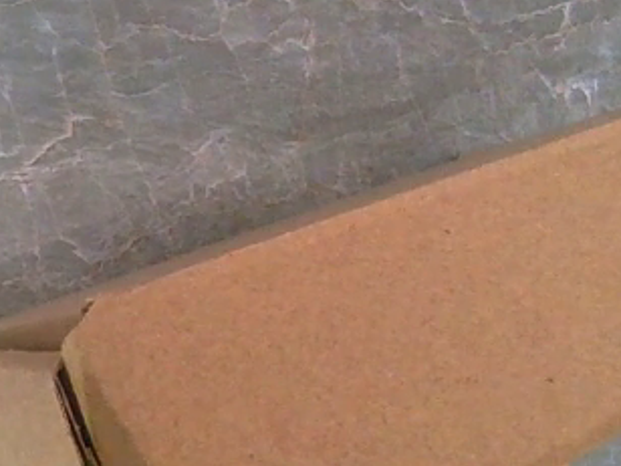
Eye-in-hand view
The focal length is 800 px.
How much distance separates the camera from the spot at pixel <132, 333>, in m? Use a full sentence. From where the picture was taken, the spot at pixel <132, 333> is about 0.077 m away.
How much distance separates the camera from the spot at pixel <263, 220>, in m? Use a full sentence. From where the picture was taken, the spot at pixel <263, 220> is about 0.261 m away.
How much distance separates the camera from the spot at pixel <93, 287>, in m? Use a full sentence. From where the picture was taken, the spot at pixel <93, 287> is about 0.225 m away.
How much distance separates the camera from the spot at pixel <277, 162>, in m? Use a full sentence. From where the picture was taken, the spot at pixel <277, 162> is about 0.266 m away.
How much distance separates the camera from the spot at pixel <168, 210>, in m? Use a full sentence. From where the picture was taken, the spot at pixel <168, 210> is about 0.242 m away.
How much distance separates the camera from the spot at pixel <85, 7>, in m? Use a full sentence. From where the picture was taken, the spot at pixel <85, 7> is about 0.232 m away.
